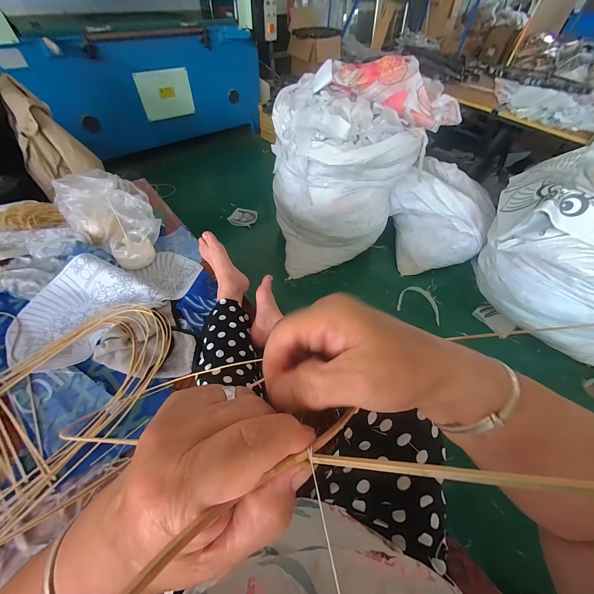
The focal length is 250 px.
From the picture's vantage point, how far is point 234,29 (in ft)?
6.66

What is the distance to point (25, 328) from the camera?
668mm

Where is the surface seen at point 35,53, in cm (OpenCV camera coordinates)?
(-161.0, -150.0, 156.0)

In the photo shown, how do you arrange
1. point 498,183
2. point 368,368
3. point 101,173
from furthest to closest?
point 498,183 → point 101,173 → point 368,368

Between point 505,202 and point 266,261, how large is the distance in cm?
156.1

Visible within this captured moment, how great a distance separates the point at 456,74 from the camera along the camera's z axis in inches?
68.01

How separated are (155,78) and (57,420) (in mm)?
2590

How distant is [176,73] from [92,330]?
243.6 centimetres

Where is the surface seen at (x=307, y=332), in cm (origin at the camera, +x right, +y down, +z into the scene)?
(0.6, 2.0, 13.9)

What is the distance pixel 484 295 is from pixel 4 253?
2255 mm

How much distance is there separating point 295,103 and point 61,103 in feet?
5.76

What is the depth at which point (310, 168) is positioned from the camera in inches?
49.38

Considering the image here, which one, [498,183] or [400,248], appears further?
[498,183]

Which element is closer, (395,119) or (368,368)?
(368,368)

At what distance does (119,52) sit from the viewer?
5.985 feet

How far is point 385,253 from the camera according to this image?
6.181ft

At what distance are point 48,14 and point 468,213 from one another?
2.78m

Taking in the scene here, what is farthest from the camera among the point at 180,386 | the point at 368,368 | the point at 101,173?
the point at 101,173

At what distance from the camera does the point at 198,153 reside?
2.39 m

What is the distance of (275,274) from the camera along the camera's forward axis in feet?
6.89

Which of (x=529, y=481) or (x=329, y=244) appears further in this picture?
(x=329, y=244)

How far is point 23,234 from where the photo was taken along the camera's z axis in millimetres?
820

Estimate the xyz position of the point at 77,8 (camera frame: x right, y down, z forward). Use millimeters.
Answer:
(-1354, -1783, 1567)
